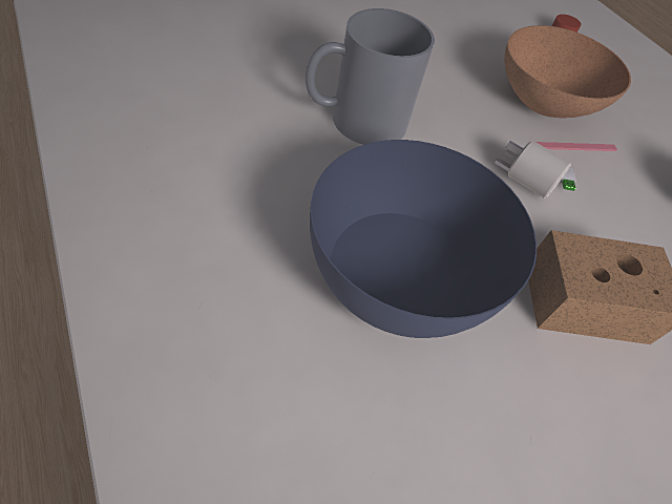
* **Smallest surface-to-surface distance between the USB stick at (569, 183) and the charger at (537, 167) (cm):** 1.1
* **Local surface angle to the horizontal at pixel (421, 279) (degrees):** 0
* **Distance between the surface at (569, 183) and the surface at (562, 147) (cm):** 6.4
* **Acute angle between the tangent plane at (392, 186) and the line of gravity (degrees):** 24
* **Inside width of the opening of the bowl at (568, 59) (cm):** 14.8
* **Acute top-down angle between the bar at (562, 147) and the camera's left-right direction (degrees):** 6
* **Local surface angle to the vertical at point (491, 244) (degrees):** 23
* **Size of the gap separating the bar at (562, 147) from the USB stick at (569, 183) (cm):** 3.5
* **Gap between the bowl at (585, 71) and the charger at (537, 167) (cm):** 7.1
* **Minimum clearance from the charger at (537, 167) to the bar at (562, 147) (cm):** 4.0
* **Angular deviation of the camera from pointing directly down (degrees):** 37
